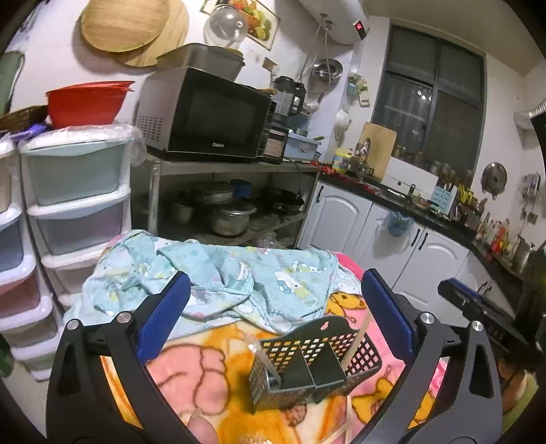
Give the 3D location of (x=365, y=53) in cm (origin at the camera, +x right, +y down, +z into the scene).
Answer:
(92.9, -163.4, 146.5)

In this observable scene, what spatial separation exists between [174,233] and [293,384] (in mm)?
772

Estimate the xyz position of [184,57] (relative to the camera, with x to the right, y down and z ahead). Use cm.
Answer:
(-26.5, -48.0, 45.6)

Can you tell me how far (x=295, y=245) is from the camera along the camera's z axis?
1.627m

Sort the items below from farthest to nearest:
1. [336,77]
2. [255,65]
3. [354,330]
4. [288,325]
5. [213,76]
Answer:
[336,77] > [255,65] > [213,76] > [288,325] > [354,330]

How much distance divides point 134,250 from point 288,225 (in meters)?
1.265

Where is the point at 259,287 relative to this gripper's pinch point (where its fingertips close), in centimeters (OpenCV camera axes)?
(-3.0, 12.1, 31.7)

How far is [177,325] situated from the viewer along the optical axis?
319mm

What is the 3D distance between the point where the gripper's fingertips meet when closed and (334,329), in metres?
0.196

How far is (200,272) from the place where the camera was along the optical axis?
0.426 metres

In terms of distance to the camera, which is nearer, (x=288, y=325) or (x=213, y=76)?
(x=288, y=325)

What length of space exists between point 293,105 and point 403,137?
52.94 inches

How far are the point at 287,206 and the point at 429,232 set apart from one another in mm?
977

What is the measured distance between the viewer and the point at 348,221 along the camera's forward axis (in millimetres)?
1412

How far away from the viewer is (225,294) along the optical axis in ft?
1.263

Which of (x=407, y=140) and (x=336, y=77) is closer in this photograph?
(x=336, y=77)

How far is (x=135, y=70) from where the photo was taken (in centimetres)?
53.7

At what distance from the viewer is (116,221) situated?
0.510 meters

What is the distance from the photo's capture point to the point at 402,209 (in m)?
1.182

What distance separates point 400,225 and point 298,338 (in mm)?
1139

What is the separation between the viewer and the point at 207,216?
913 millimetres

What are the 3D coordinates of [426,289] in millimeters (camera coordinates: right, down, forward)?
(1103, 515, 1151)

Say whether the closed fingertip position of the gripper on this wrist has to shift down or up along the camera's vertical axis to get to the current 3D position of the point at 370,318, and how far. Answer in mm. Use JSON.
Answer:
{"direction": "down", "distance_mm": 121}

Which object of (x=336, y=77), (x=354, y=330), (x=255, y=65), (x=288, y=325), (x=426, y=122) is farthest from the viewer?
(x=426, y=122)

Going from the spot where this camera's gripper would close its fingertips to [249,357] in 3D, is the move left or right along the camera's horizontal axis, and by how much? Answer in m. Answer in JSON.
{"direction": "left", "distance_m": 0.040}

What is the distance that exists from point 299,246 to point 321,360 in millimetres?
1410

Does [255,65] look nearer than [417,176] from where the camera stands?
Yes
